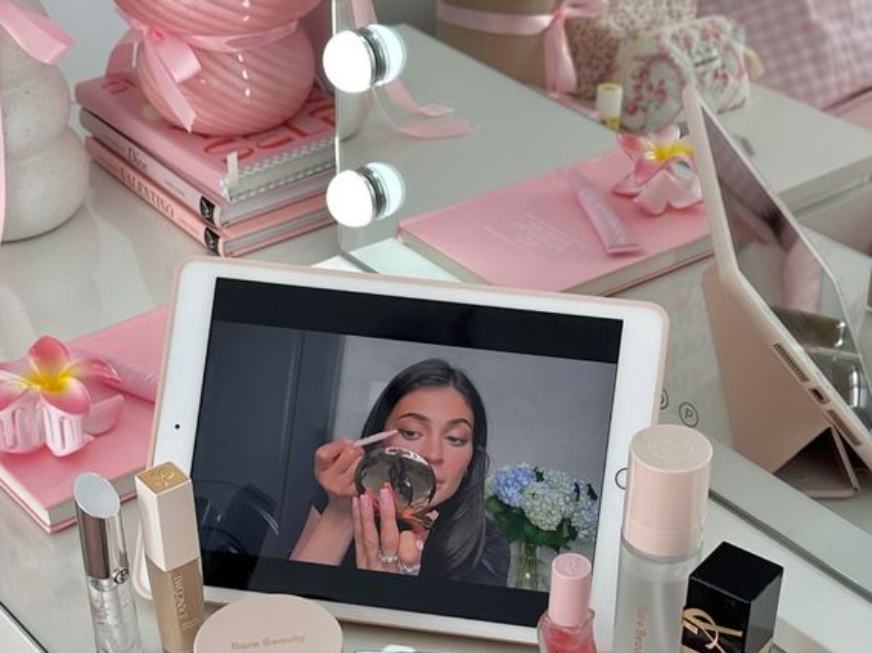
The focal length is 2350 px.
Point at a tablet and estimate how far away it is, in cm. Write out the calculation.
Position in the image: (423, 417)
Opposite edges: (158, 410), (624, 463)
Span in pixels = √((624 − 158)² + (463 − 410)²) = 469 px
Actual span ≈ 24.6 cm
Depth = focal length × actual span ÷ span in pixels = 2350 × 24.6 ÷ 469 = 123.3 cm
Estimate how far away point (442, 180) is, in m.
1.492
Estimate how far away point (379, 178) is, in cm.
149.8
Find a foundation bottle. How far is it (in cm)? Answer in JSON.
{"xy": [722, 643], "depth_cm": 109.9}
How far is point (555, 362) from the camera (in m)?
1.225
